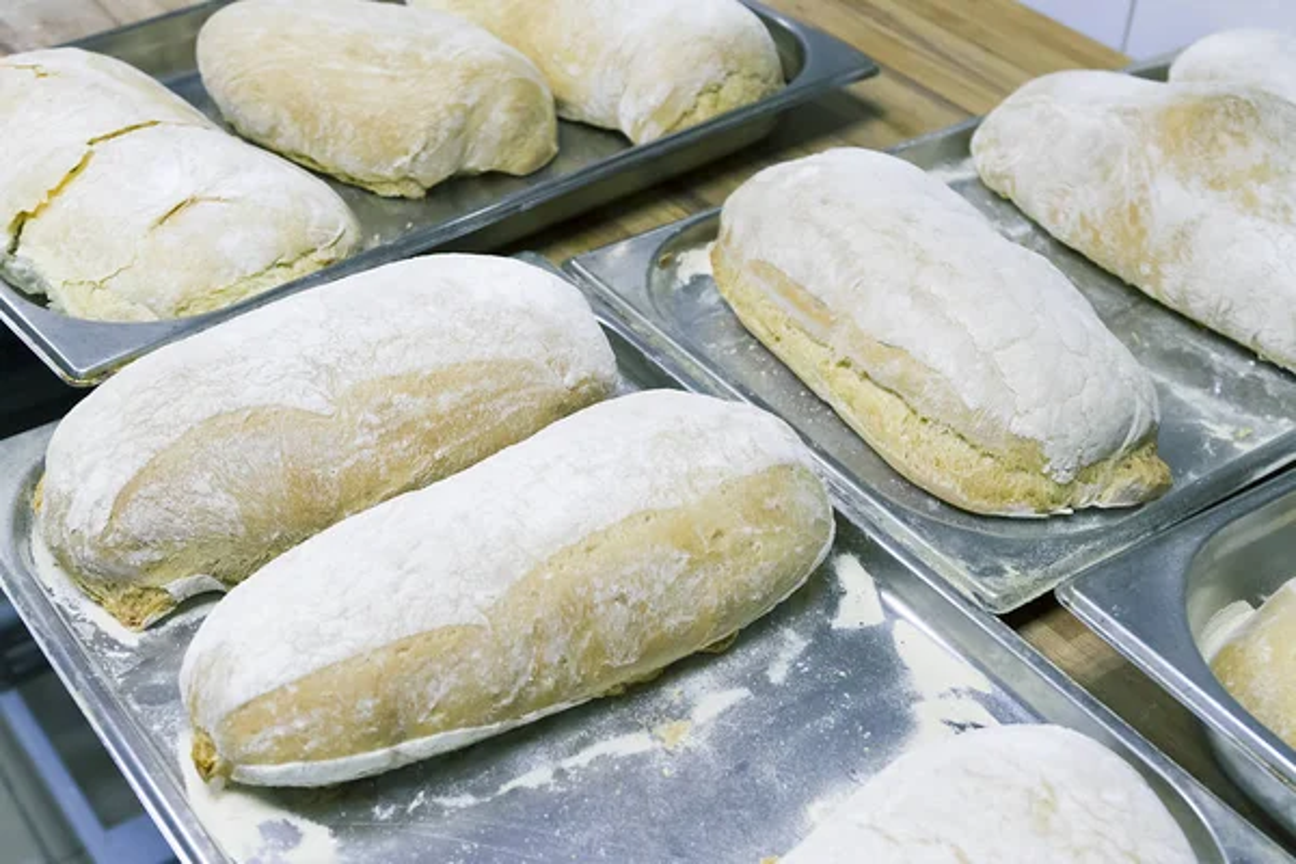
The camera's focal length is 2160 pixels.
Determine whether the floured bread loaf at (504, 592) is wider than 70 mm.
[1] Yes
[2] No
1
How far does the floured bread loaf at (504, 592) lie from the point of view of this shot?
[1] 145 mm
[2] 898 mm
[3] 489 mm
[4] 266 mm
2
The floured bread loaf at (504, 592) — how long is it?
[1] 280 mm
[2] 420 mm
1
